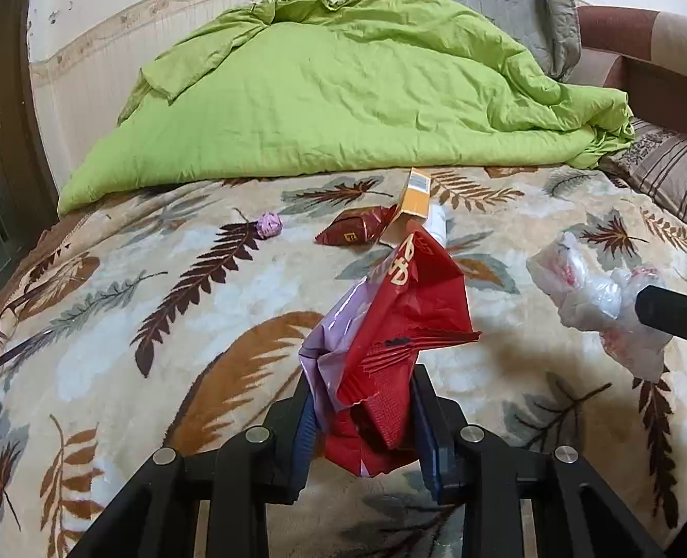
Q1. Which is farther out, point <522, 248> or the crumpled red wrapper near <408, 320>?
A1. point <522, 248>

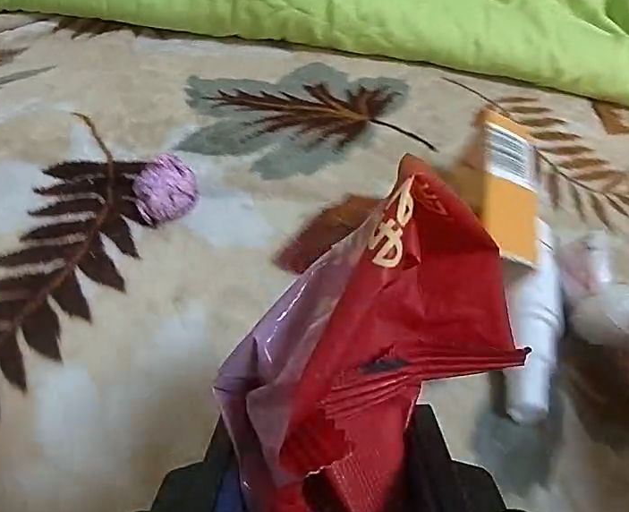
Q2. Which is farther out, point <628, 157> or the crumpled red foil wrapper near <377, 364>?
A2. point <628, 157>

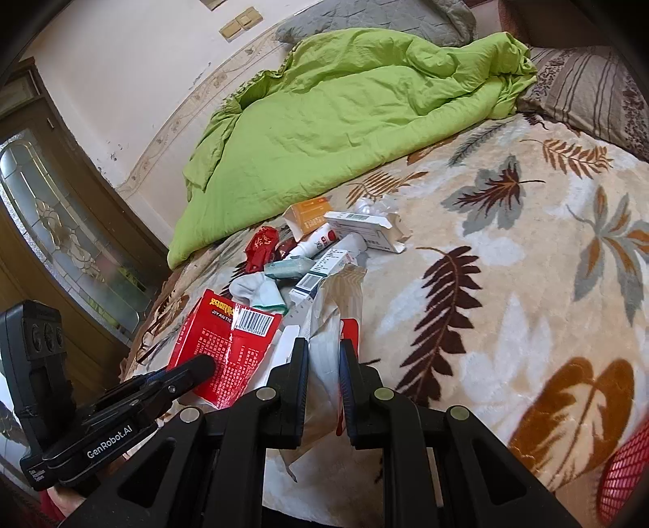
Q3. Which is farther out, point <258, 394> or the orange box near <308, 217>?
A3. orange box near <308, 217>

